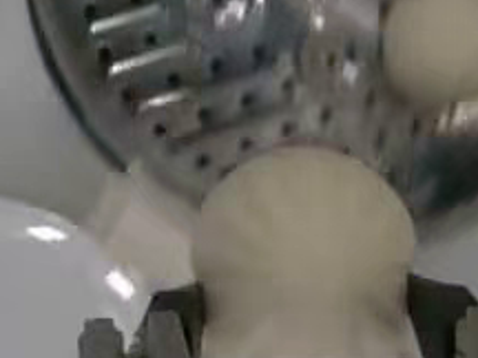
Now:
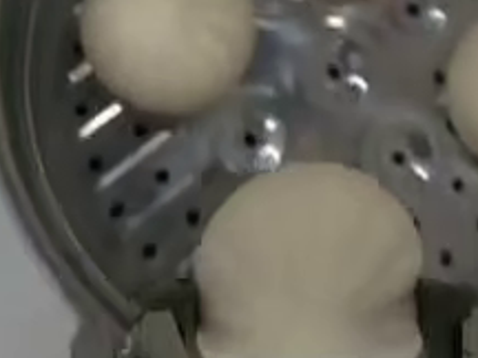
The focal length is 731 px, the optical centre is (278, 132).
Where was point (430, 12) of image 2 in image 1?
out of view
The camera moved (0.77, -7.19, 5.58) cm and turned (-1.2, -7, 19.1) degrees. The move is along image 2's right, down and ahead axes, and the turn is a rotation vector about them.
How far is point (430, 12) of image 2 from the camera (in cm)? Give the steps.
Same point in image 1: out of view, so can't triangulate
Depth ≈ 34.2 cm
